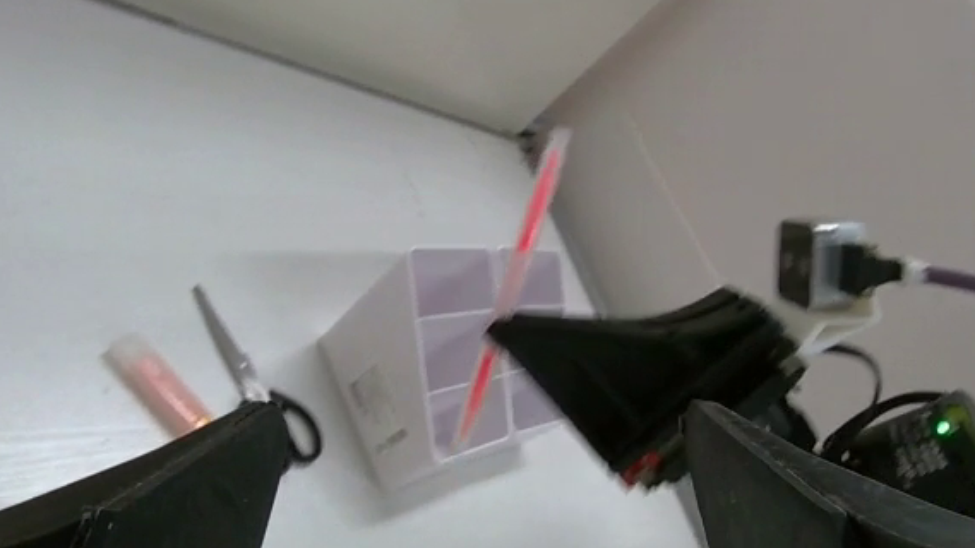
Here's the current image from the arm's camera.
Operator: Suppose the picture were reflected as in a mirror. Where would the scissors sit relative to the gripper, left or right?
Robot: right
Operator: If you kept only the pixel columns with index above width / 2, would the scissors still be visible?
Robot: no
